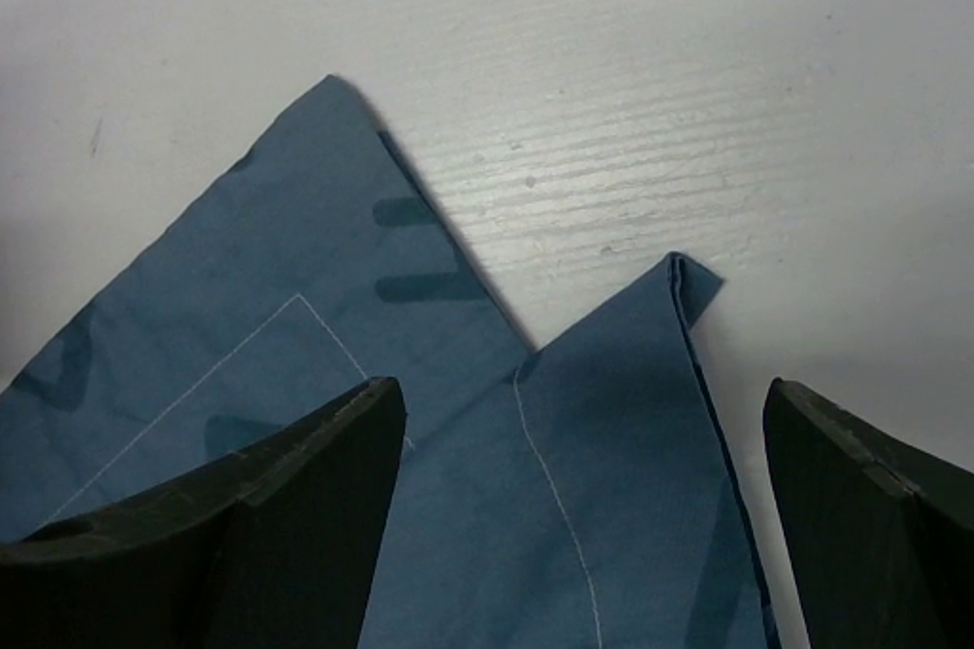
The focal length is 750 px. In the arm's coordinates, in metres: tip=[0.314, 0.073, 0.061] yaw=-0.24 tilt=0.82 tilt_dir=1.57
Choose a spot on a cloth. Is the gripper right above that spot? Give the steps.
Cloth: at (571, 596)
Going straight down, the gripper lands at: (628, 357)
Offset right in the picture ≈ -0.018 m
Offset up in the picture ≈ -0.072 m
Picture right, in the arm's axes = (cos(yaw), sin(yaw)) = (cos(-0.24), sin(-0.24)) = (0.971, -0.238)
Picture up, in the arm's axes = (-sin(yaw), cos(yaw)) = (0.238, 0.971)
Move = offset right · picture right + offset up · picture up = -0.018 · (0.971, -0.238) + (-0.072) · (0.238, 0.971) = (-0.035, -0.066) m
New position = tip + move = (0.314, 0.073) + (-0.035, -0.066) = (0.279, 0.007) m
Length of the move = √((-0.035)² + (-0.066)²) = 0.075 m
Lined up (within 0.02 m)? 0.075 ≥ 0.02, so no
